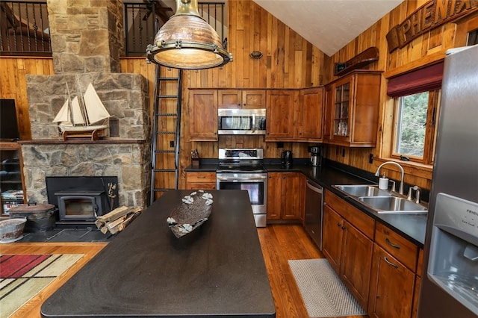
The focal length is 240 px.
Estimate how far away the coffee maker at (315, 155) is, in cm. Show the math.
Endpoints: (315, 145), (315, 166)
Physical size ≈ 36.1 cm
Apparent size = 166 − 145 = 21 px
Distance from the camera = focal length × physical size ÷ apparent size = 240 × 36.1 ÷ 21 = 412.6 cm
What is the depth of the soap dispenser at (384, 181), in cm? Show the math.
Endpoints: (384, 172), (383, 189)
Physical size ≈ 17.2 cm
Apparent size = √((384 − 383)² + (189 − 172)²) = 17 px
Distance from the camera = focal length × physical size ÷ apparent size = 240 × 17.2 ÷ 17 = 242.8 cm
